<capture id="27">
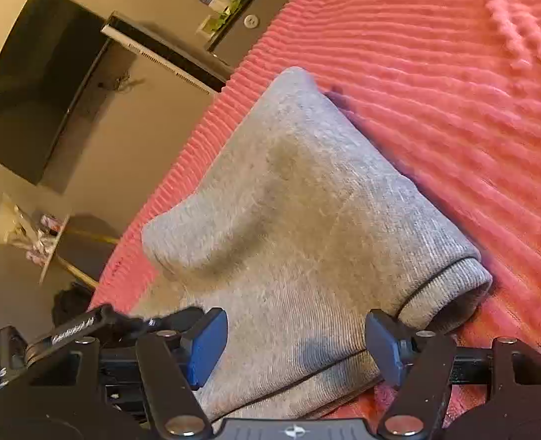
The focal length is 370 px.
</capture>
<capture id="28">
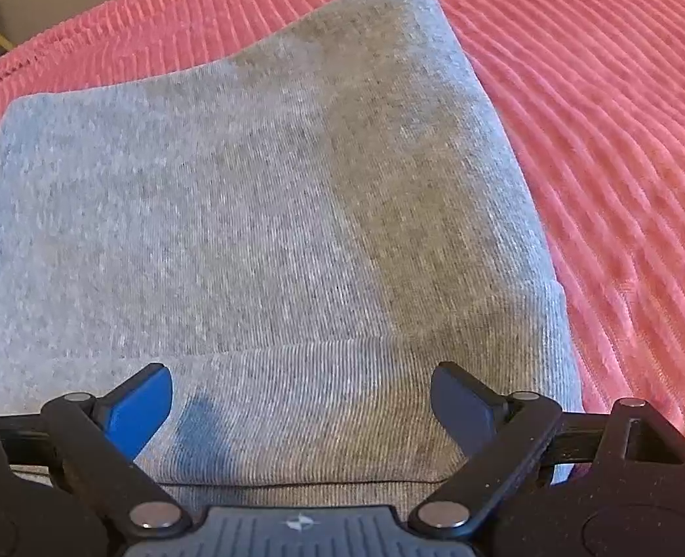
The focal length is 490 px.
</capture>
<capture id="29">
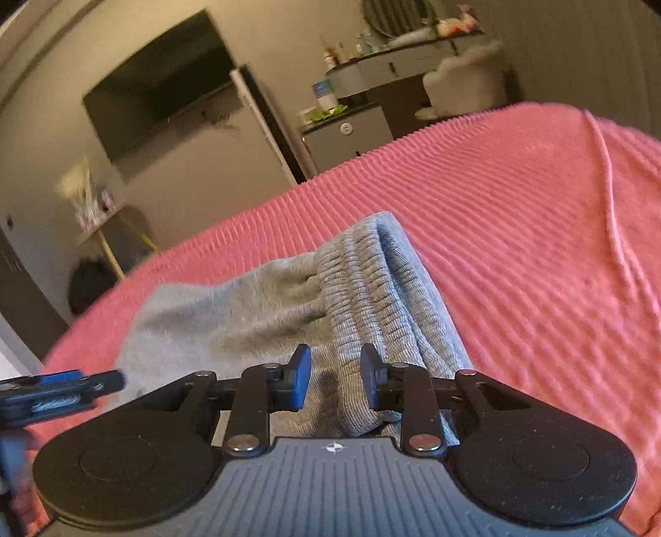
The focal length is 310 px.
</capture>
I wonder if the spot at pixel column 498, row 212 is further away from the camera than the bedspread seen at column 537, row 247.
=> Yes
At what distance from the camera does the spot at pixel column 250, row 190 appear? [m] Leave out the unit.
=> 1.86
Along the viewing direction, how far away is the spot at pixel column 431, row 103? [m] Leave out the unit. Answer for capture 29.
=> 1.26
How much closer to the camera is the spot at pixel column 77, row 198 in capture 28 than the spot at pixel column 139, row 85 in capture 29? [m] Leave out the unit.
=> 1.08
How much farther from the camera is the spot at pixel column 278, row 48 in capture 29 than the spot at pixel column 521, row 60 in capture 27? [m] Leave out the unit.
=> 1.24
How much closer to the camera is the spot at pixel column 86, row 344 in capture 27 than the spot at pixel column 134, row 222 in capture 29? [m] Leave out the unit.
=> 1.70
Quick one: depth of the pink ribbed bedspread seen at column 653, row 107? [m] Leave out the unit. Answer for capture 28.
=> 0.22
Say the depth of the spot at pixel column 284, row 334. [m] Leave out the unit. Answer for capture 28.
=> 0.16
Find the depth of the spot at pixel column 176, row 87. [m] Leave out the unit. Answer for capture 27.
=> 1.88
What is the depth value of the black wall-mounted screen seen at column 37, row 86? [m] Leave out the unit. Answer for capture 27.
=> 1.64
